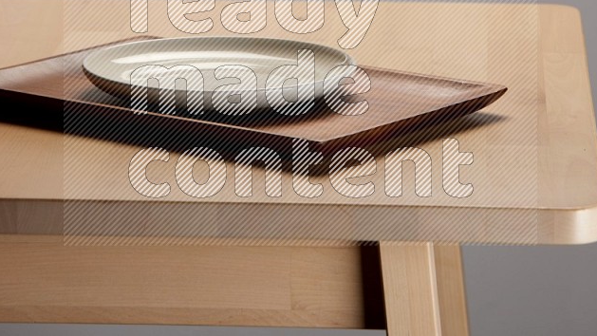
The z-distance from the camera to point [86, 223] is 110.1 cm.
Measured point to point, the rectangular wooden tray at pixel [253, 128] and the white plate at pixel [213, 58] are 18.4 cm apart.
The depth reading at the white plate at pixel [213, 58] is 135.4 cm.
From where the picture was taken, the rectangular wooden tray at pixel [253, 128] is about 118.1 cm away.
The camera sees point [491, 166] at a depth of 115.4 cm.
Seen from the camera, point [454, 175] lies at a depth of 113.4 cm.
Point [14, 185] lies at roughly 112.0 cm from the camera.
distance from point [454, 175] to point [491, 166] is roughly 3.5 cm
